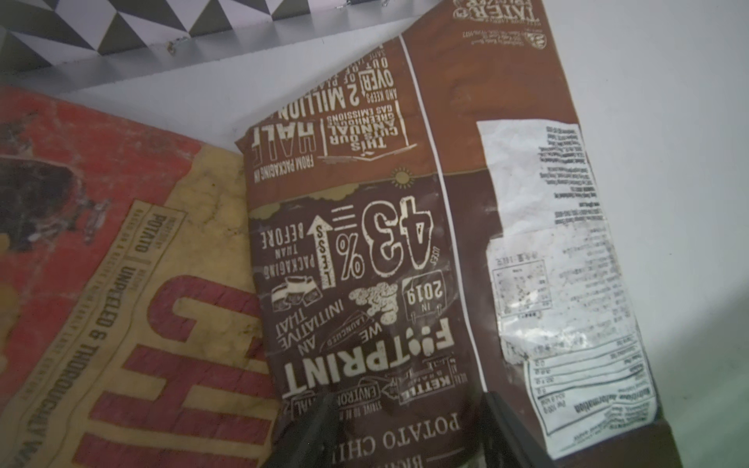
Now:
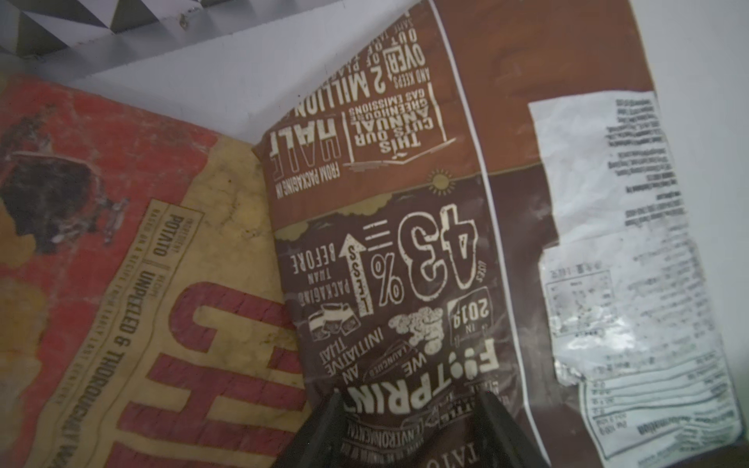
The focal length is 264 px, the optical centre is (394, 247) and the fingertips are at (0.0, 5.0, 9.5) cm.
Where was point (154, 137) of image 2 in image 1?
[139, 144]
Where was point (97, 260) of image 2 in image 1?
[76, 257]
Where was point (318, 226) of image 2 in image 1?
[289, 207]
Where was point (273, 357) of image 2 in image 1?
[251, 346]
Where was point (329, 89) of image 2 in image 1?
[310, 99]
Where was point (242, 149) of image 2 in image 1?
[225, 157]
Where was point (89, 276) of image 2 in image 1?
[66, 273]
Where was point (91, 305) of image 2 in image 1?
[68, 301]
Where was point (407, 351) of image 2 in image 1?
[364, 321]
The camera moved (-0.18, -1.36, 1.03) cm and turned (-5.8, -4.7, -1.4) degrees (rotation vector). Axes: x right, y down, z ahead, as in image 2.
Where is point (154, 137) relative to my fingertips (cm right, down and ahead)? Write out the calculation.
Same point in image 1: (139, 144)
Lens distortion: small
Without the rotation = (139, 144) rotated by (5.8, 4.7, 1.4) degrees = (171, 115)
Disparity in y = 115 - 137 = -22 px
Pixels from centre = 115 - 247 = -132 px
Depth = (focal length * move down - pixels from centre * move ahead) / disparity = (264 * (-1.36) - (-132) * 1.03) / (-22) = (-359.04 - (-135.96)) / (-22) = -223.08 / (-22) = 10.1 cm
Right of the camera: about -9.3 cm
Down from the camera: about -4.0 cm
From the fingertips = (right, down, depth) - fingertips = (-9.3, -4.0, 10.1) - (0.0, 5.0, 9.5) = (-9.3, -9.0, 0.6) cm
Between the fingers? no
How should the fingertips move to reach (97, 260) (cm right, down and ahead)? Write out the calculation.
Same point in image 1: (76, 257)
Lens distortion: small
Without the rotation = (76, 257) rotated by (5.8, 4.7, 1.4) degrees = (124, 224)
Disparity in y = 224 - 260 = -36 px
Pixels from centre = 224 - 247 = -23 px
Depth = (focal length * move down - pixels from centre * move ahead) / disparity = (264 * (-1.36) - (-23) * 1.03) / (-36) = (-359.04 - (-23.69)) / (-36) = -335.35 / (-36) = 9.3 cm
Right of the camera = (x - centre x) * depth / focal length = (97 - 394) * 9.3 / 264 = -10.5 cm
Down from the camera = (y - centre y) * depth / focal length = (260 - 247) * 9.3 / 264 = 0.5 cm
From the fingertips = (right, down, depth) - fingertips = (-10.5, 0.5, 9.3) - (0.0, 5.0, 9.5) = (-10.5, -4.5, -0.2) cm
Between the fingers? no
